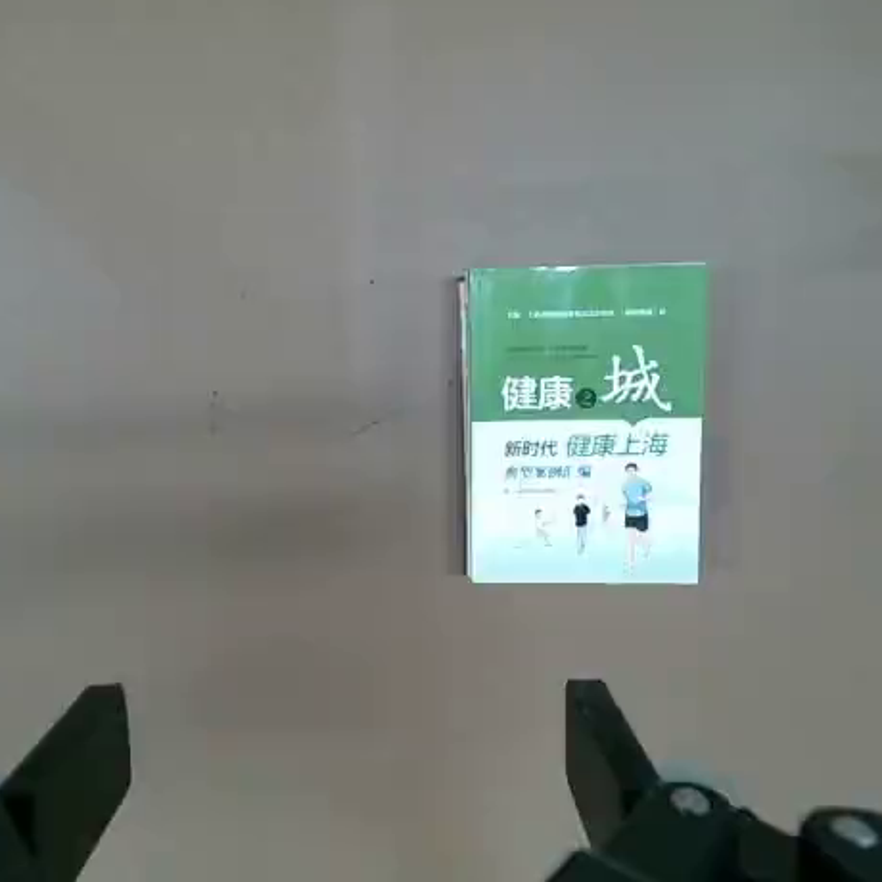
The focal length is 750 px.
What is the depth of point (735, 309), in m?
0.578
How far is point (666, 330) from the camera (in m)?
0.541
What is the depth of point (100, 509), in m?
0.621
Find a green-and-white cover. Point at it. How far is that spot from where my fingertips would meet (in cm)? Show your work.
Where the fingertips would meet: pixel (353, 685), depth ≈ 15.6 cm
Green-and-white cover: pixel (585, 359), depth ≈ 54.7 cm
Forward = object depth - fingertip depth = 54.7 - 15.6 = 39.1 cm
Right of the fingertips ≈ 15.0 cm
Down from the fingertips ≈ -10.3 cm
Straight-line distance = √(forward² + right² + down²) = √(39.1² + 15.0² + (-10.3)²) = 43.1 cm
